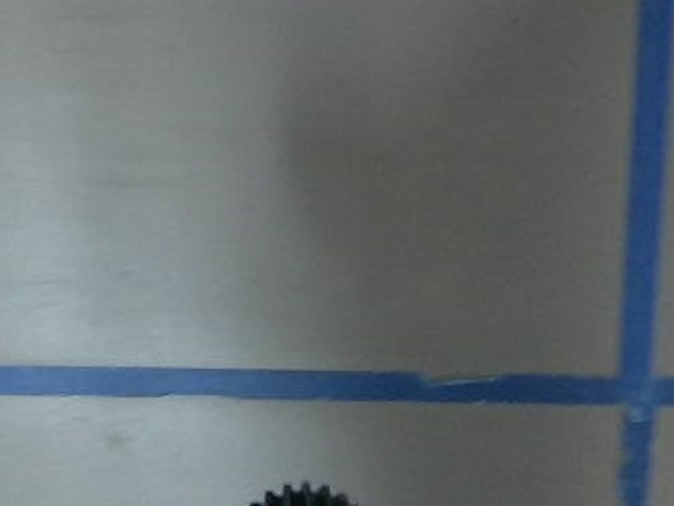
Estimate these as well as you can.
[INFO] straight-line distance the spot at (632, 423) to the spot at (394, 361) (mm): 74
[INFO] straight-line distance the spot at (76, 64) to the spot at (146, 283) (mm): 68
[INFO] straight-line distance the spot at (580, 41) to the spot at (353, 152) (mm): 68
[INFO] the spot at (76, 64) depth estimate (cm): 26
